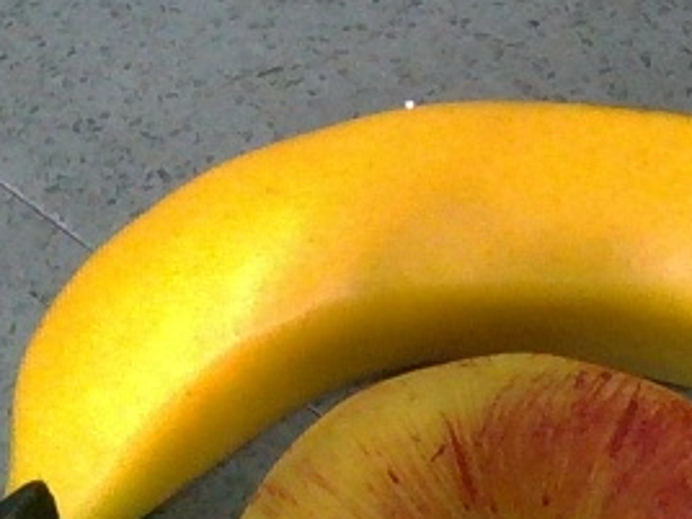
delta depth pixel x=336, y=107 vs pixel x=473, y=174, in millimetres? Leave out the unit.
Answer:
59
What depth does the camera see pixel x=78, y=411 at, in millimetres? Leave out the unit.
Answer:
152
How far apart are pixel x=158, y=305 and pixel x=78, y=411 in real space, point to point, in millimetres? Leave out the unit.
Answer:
19
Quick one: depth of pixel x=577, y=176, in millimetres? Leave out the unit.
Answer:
146
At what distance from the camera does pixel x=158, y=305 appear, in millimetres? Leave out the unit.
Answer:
152
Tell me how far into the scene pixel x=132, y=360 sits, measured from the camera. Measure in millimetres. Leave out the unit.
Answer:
151
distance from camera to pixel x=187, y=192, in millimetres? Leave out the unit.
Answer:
161
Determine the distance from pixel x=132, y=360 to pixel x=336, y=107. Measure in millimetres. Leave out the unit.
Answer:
79
